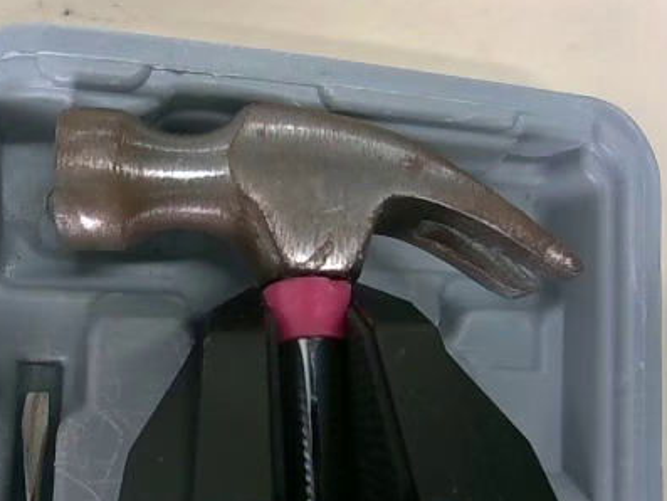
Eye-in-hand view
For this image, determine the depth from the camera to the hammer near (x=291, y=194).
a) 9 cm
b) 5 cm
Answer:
a)
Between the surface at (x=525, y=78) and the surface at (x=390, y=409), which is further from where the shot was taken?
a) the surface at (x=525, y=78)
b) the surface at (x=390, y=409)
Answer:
a)
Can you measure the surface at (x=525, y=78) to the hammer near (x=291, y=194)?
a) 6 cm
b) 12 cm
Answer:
a)
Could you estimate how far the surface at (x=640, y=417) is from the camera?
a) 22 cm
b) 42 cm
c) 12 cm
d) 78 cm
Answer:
c)
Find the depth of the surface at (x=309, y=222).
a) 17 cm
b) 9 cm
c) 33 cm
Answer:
b)
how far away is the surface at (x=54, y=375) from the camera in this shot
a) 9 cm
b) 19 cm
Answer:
a)
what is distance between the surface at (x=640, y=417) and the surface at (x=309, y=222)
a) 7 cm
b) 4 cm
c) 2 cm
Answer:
a)
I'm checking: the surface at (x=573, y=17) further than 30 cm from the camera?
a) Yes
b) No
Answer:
b)
